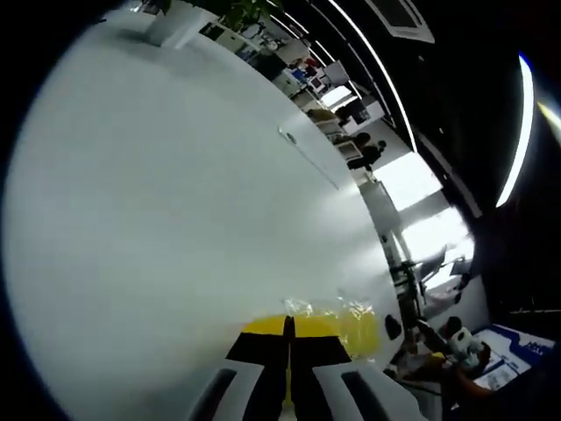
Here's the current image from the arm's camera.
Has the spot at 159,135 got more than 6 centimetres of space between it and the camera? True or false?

true

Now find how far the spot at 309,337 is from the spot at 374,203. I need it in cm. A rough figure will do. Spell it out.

one hundred sixty-three centimetres

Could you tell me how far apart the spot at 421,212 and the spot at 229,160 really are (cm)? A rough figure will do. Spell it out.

five hundred twenty-eight centimetres

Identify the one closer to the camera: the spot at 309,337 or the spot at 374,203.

the spot at 309,337

